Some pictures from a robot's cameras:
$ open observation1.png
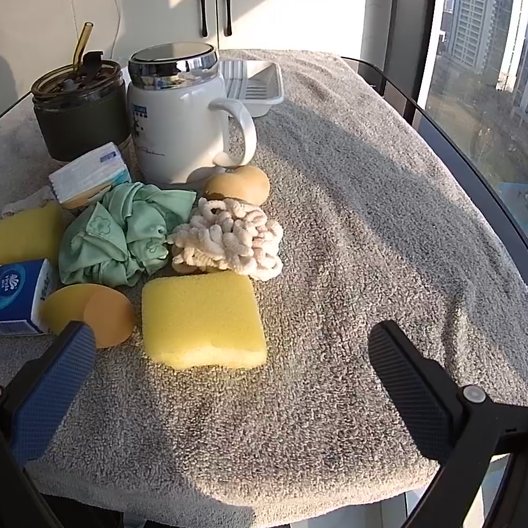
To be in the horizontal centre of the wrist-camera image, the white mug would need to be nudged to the right.
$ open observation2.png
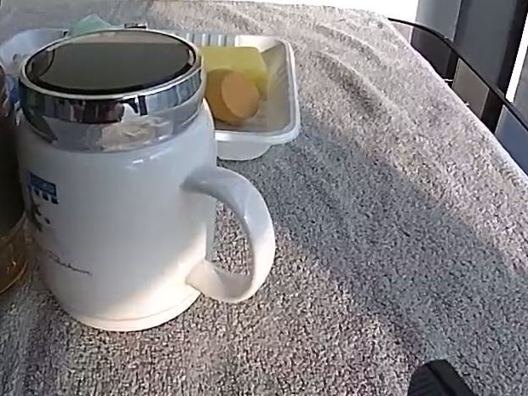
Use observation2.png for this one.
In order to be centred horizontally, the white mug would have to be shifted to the right.
